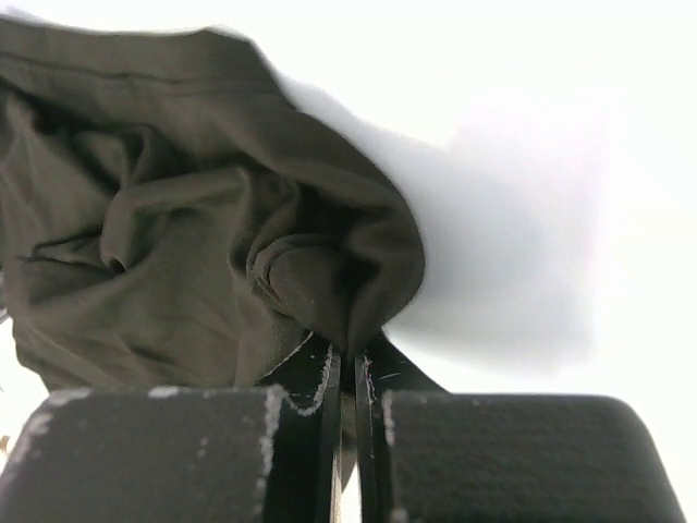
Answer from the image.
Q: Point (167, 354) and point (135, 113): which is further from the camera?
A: Point (167, 354)
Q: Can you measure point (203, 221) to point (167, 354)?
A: 7.6 cm
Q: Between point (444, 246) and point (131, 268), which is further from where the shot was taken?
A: Point (131, 268)
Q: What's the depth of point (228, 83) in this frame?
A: 15.1 cm
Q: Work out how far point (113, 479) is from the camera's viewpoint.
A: 3.0 cm
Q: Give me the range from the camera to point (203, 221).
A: 17.5 cm
